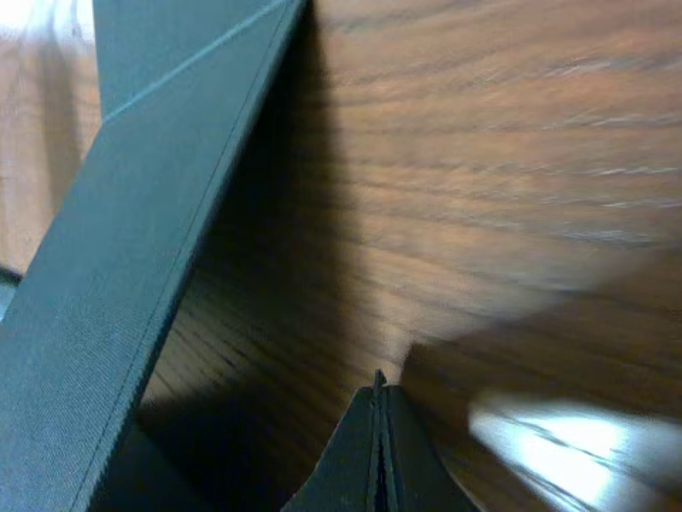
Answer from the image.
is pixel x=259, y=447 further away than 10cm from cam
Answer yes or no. Yes
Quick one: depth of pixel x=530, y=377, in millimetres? 75
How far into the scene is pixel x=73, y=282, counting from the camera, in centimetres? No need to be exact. 16
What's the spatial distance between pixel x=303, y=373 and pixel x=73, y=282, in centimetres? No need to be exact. 9
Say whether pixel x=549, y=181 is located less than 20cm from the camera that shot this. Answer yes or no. Yes
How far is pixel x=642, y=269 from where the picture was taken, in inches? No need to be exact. 2
